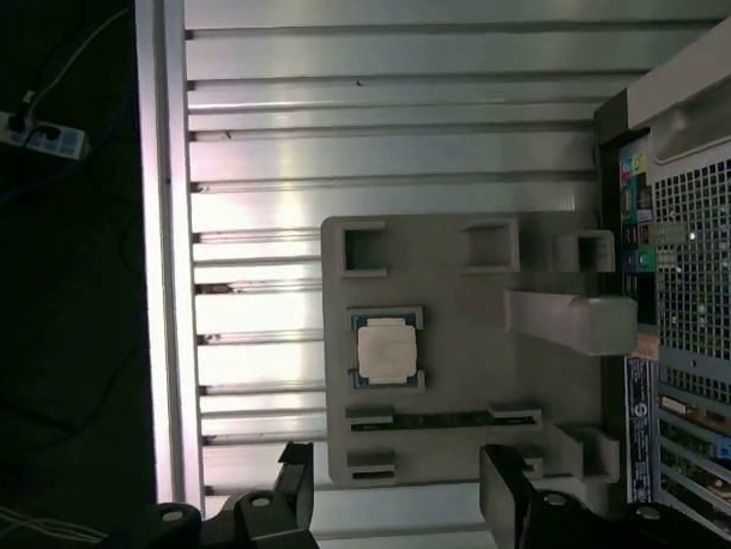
Checking: how far is the cpu at x=387, y=350 from the slatted metal table at x=382, y=164?
(1) 14.3 centimetres (2) 6.6 centimetres (3) 31.0 centimetres (4) 3.0 centimetres
-> 1
Depth estimate for the slatted metal table at x=382, y=164, please.
(1) 37.0 centimetres (2) 64.1 centimetres
-> 1
If I drew a straight line from point x=322, y=530 to the grey plastic tray at x=465, y=345, how long would it be?
(1) 59.1 centimetres (2) 27.2 centimetres (3) 18.5 centimetres (4) 40.1 centimetres
-> 3
What's the z-distance of point x=489, y=482 from the camera?
(1) 13.5 centimetres (2) 8.4 centimetres
-> 1
How far is the cpu at x=387, y=350 from me, looking through this camera?
(1) 35.0 centimetres (2) 10.3 centimetres (3) 19.0 centimetres (4) 5.6 centimetres
-> 1
